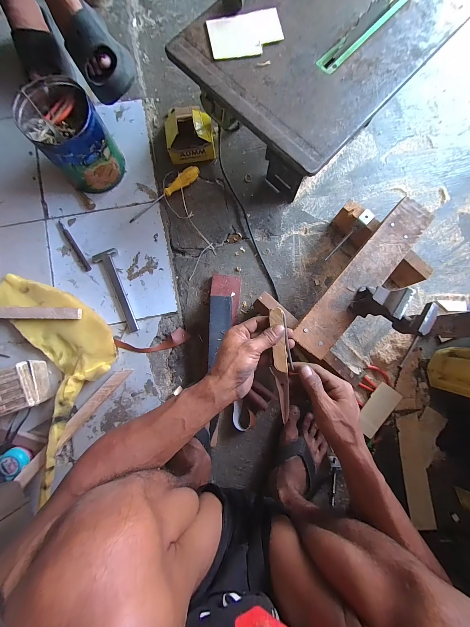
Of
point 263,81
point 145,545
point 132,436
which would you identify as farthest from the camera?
point 263,81

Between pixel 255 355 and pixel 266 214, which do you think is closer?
pixel 255 355

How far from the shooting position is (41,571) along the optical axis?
0.14 m

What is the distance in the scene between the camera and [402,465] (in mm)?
536

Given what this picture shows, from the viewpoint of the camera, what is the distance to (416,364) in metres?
0.56

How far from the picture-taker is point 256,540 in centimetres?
34.8

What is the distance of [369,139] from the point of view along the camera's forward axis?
24.65 inches

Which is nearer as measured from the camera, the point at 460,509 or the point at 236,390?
the point at 236,390

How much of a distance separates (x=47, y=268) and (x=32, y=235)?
12.8 cm

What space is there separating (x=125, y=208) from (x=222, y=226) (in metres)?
0.25

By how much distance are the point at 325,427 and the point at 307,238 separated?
0.46 metres

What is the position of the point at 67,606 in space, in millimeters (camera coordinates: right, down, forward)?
(-94, 164, 130)

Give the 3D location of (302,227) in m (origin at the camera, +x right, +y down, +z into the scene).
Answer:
(0.176, -0.223, 0.606)

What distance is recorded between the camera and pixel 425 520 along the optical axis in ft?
1.67

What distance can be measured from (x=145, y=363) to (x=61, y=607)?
0.45 metres

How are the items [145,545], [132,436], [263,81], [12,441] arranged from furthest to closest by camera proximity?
[12,441]
[263,81]
[132,436]
[145,545]

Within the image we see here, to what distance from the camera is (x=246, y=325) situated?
0.36 m

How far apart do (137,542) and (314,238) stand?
2.065ft

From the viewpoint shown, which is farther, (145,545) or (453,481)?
(453,481)

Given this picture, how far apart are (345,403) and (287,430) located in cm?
25.6

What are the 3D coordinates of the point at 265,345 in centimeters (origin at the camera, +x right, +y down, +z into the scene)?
(4.4, 4.6, 33.7)

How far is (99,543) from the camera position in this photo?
0.497 ft

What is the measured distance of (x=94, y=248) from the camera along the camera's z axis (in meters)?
0.59
